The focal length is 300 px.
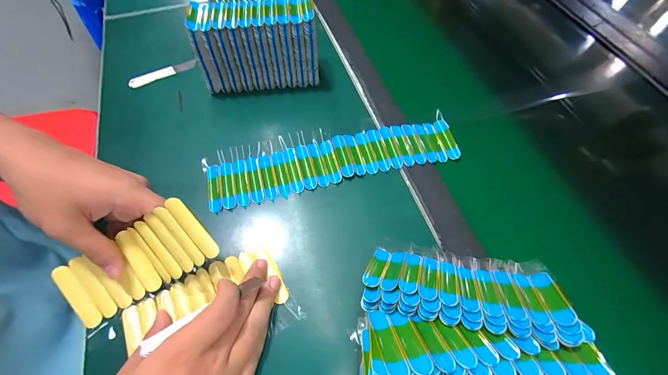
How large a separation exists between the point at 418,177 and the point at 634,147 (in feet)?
1.687

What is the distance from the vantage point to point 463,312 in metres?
0.227

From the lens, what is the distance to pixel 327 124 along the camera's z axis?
1.306 feet

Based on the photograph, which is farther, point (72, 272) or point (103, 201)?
point (72, 272)

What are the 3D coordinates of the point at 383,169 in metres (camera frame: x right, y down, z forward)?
(0.060, -0.022, 0.363)

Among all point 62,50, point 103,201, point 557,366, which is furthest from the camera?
point 62,50

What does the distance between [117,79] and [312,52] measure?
0.284 meters

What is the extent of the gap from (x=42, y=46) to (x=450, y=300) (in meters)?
1.698

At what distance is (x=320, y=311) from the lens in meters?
0.291

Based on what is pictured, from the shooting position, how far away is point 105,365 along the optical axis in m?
0.259

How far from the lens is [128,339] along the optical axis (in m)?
0.270

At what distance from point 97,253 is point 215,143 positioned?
17.5cm

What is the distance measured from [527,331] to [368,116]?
0.288 m

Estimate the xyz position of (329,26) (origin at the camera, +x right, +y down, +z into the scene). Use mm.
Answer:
(-8, -274, 508)

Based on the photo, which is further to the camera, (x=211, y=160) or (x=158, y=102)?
(x=158, y=102)

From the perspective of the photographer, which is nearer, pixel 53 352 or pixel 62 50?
pixel 53 352

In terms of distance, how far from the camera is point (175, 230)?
263 millimetres

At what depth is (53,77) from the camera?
50.17 inches

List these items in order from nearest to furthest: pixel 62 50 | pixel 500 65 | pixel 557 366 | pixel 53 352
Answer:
pixel 557 366
pixel 53 352
pixel 500 65
pixel 62 50

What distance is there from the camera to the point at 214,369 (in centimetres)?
22.2

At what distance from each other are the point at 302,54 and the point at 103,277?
1.093 ft

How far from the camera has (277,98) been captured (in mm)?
424

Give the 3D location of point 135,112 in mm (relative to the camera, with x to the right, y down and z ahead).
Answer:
(-272, -103, 409)
